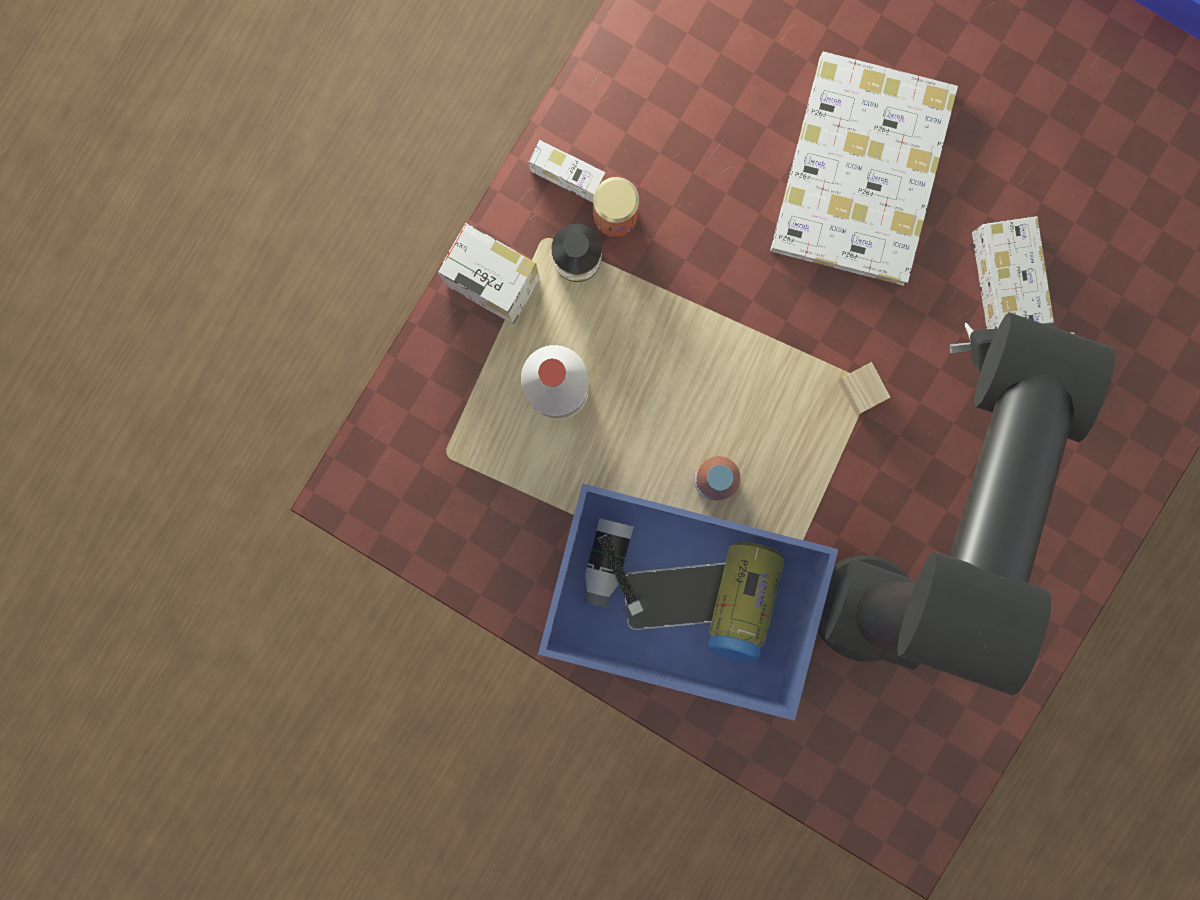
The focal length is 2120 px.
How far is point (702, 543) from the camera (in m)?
2.58
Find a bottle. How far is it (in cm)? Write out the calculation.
Pixel: (600, 565)
Edge pixels: (595, 604), (616, 522)
Apparent span = √((616 - 595)² + (604 - 522)²) = 85 px
True span ≈ 10.1 cm
Depth = focal length · true span / apparent span = 2120 · 10.1 / 85 = 251.9 cm
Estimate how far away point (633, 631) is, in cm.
257.2
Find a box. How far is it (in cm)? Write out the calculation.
Pixel: (1012, 271)
Edge pixels: (979, 279), (1045, 269)
Apparent span = √((1045 - 979)² + (279 - 269)²) = 67 px
True span ≈ 7.9 cm
Depth = focal length · true span / apparent span = 2120 · 7.9 / 67 = 250.0 cm
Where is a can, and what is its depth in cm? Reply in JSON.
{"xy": [616, 206], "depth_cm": 245.8}
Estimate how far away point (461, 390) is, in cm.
258.5
